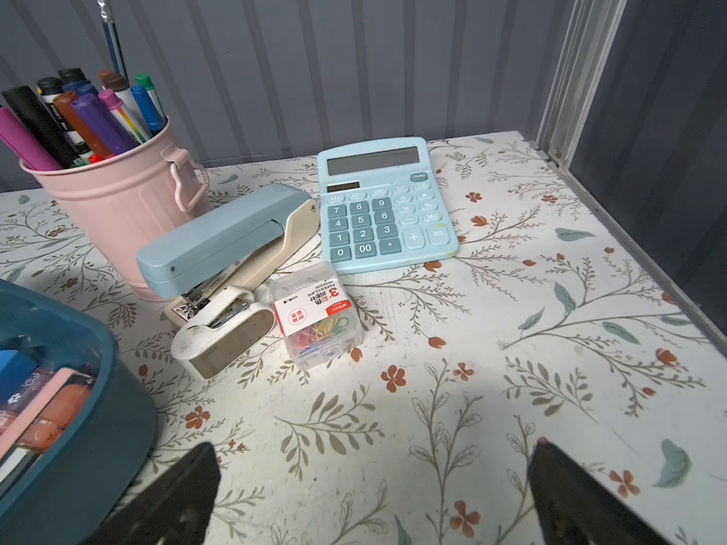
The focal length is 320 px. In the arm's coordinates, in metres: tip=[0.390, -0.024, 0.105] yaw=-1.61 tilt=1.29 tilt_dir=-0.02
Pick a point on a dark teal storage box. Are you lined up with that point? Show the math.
Dark teal storage box: at (65, 496)
Going straight down, the gripper lands at: (392, 536)
Offset right in the image ~ -0.144 m
Offset up in the image ~ 0.005 m
Image right, in the arm's axes = (cos(yaw), sin(yaw)) = (cos(-1.61), sin(-1.61)) = (-0.039, -0.999)
Image up, in the arm's axes = (-sin(yaw), cos(yaw)) = (0.999, -0.039)
Move = offset right * image right + offset up * image up = -0.144 * (-0.039, -0.999) + 0.005 * (0.999, -0.039) = (0.011, 0.144) m
Goal = tip + move = (0.390, -0.024) + (0.011, 0.144) = (0.401, 0.120) m
Length of the move = sqrt(0.011**2 + 0.144**2) = 0.144 m
Lined up (within 0.02 m)? 0.144 >= 0.02, so no
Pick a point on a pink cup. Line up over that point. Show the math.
Pink cup: at (128, 197)
Going straight down, the gripper lands at: (392, 536)
Offset right in the image ~ -0.176 m
Offset up in the image ~ 0.159 m
Image right, in the arm's axes = (cos(yaw), sin(yaw)) = (cos(-1.61), sin(-1.61)) = (-0.039, -0.999)
Image up, in the arm's axes = (-sin(yaw), cos(yaw)) = (0.999, -0.039)
Move = offset right * image right + offset up * image up = -0.176 * (-0.039, -0.999) + 0.159 * (0.999, -0.039) = (0.166, 0.170) m
Goal = tip + move = (0.390, -0.024) + (0.166, 0.170) = (0.556, 0.146) m
Length of the move = sqrt(0.166**2 + 0.170**2) = 0.238 m
Already lined up (within 0.02 m)? 0.238 >= 0.02, so no
